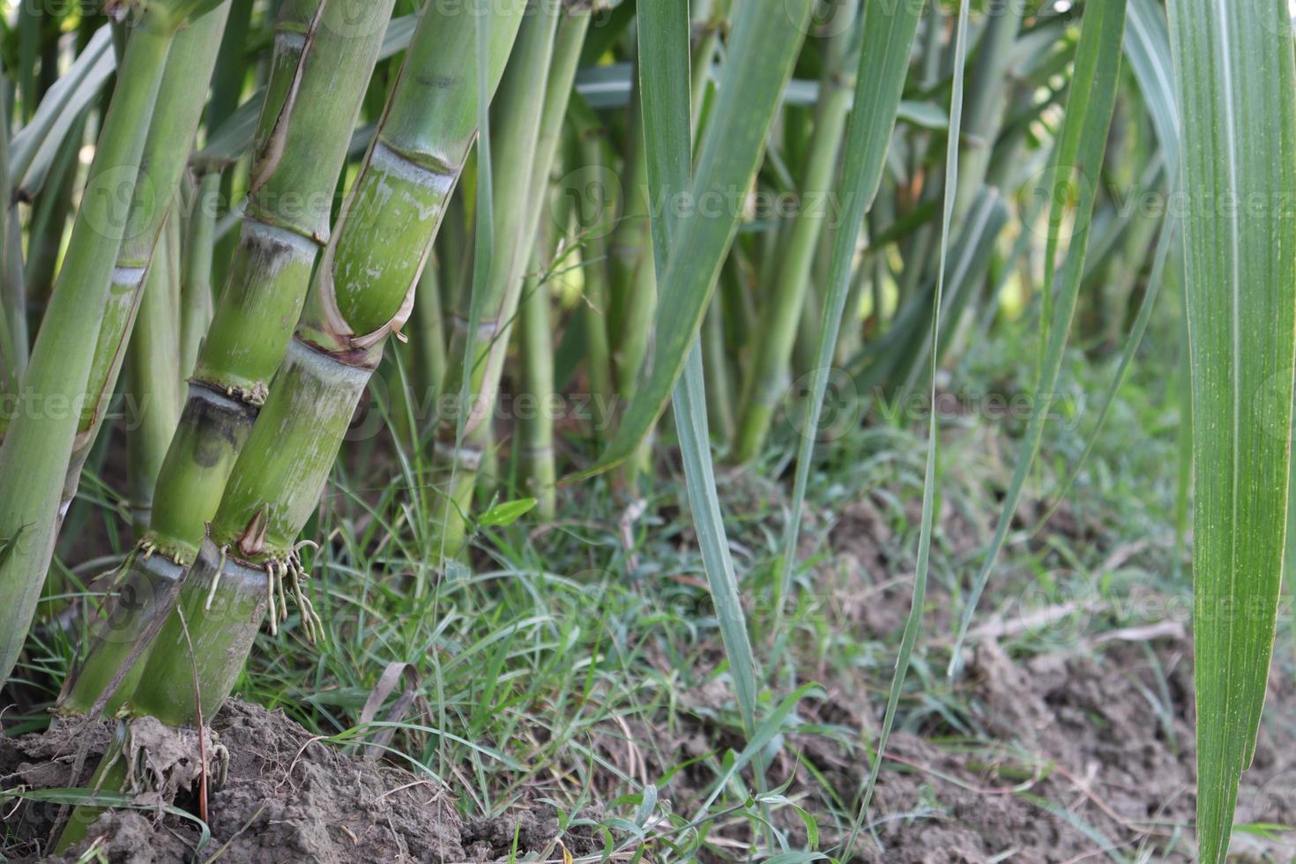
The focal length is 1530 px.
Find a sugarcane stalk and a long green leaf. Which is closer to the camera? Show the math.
Sugarcane stalk: pixel (630, 285), depth ≈ 102.4 cm
Long green leaf: pixel (60, 113), depth ≈ 77.9 cm
Compare the depths: 77.9 < 102.4
Closer to the camera: long green leaf
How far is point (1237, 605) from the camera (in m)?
0.524
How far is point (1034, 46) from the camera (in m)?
1.181
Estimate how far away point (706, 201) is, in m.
0.489
